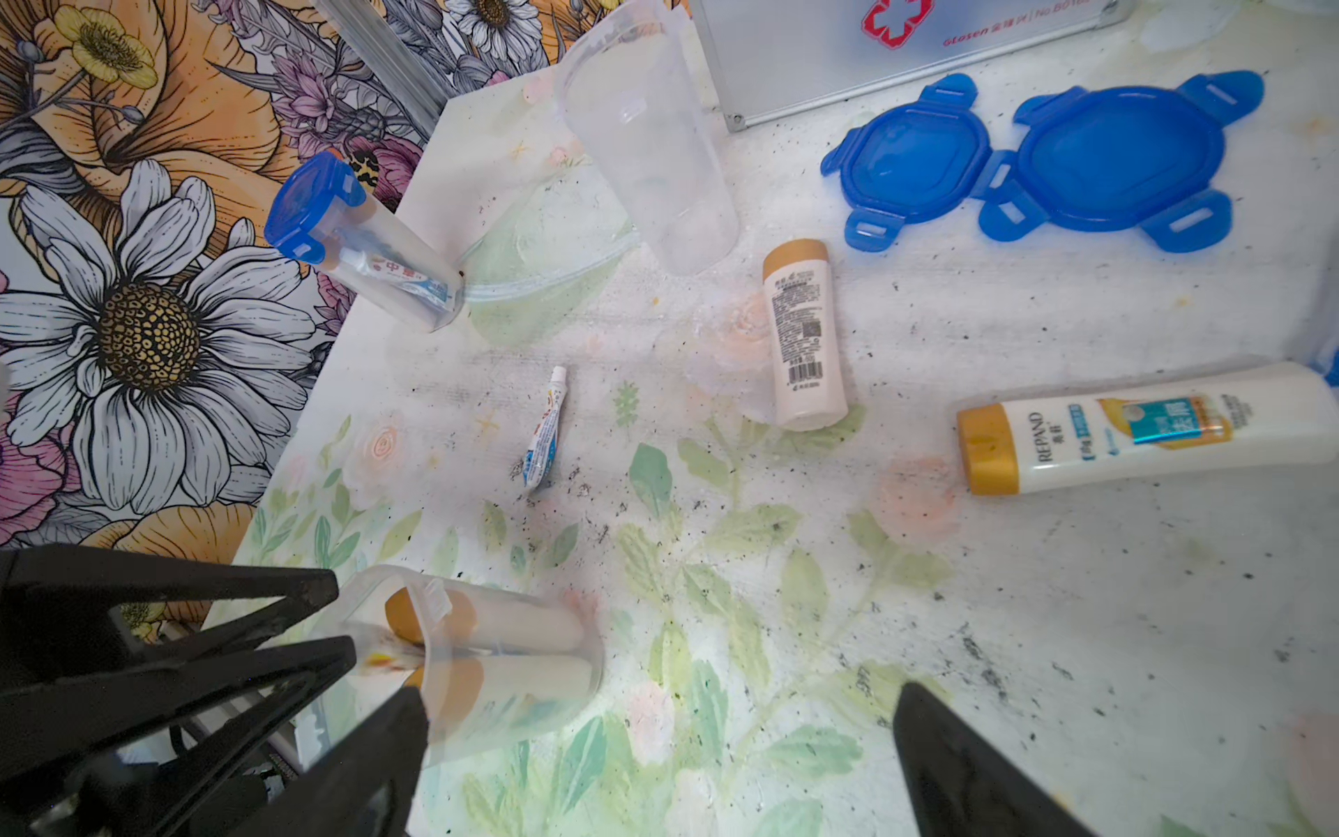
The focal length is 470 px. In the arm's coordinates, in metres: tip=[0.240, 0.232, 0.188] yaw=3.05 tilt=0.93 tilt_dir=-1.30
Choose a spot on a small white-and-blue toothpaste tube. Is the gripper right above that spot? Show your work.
Small white-and-blue toothpaste tube: at (541, 451)
Spot straight below the gripper: (810, 666)
Offset right in the picture ~ -0.179 m
Offset up in the picture ~ 0.134 m
Picture right, in the arm's axes = (cos(yaw), sin(yaw)) = (cos(3.05), sin(3.05)) = (-0.996, 0.091)
Picture up, in the arm's axes = (-sin(yaw), cos(yaw)) = (-0.091, -0.996)
Move = offset right * picture right + offset up * picture up = -0.179 * (-0.996, 0.091) + 0.134 * (-0.091, -0.996) = (0.166, -0.150) m
Goal = tip + move = (0.240, 0.232) + (0.166, -0.150) = (0.406, 0.082) m
Distance to move = sqrt(0.166**2 + (-0.150)**2) = 0.224 m
Lined up (within 0.02 m)? 0.224 >= 0.02, so no
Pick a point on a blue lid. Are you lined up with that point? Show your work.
Blue lid: at (323, 181)
Spot straight below the gripper: (810, 666)
Offset right in the picture ~ -0.309 m
Offset up in the picture ~ 0.320 m
Picture right, in the arm's axes = (cos(yaw), sin(yaw)) = (cos(3.05), sin(3.05)) = (-0.996, 0.091)
Picture up, in the arm's axes = (-sin(yaw), cos(yaw)) = (-0.091, -0.996)
Move = offset right * picture right + offset up * picture up = -0.309 * (-0.996, 0.091) + 0.320 * (-0.091, -0.996) = (0.279, -0.347) m
Goal = tip + move = (0.240, 0.232) + (0.279, -0.347) = (0.519, -0.115) m
Distance to move = sqrt(0.279**2 + (-0.347)**2) = 0.445 m
Lined up (within 0.02 m)? 0.445 >= 0.02, so no
